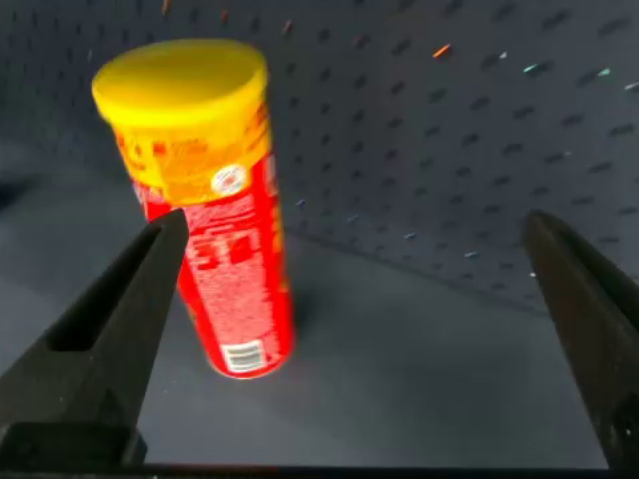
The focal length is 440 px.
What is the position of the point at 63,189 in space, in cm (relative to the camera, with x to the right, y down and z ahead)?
(-26.9, -5.2, 45.9)

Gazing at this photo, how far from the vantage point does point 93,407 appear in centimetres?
7.4

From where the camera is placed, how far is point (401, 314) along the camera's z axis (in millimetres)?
344

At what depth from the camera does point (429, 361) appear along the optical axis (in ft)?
1.037

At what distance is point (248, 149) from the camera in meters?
0.181

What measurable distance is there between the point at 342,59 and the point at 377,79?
0.026 m

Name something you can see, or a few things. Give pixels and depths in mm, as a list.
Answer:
- red can (208, 226): 200 mm

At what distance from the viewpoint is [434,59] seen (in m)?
0.254

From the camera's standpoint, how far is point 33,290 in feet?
1.188

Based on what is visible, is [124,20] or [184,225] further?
[124,20]

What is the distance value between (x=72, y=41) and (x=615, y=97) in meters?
0.419

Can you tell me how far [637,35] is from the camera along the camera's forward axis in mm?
211

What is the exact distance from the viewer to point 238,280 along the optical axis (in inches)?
9.05

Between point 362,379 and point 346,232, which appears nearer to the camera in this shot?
point 362,379

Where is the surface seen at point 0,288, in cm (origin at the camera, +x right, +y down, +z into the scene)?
(-26.6, 4.1, 36.5)

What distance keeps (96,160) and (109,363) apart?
45.8 cm

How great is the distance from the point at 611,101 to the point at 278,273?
0.203 m

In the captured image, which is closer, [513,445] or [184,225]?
[184,225]
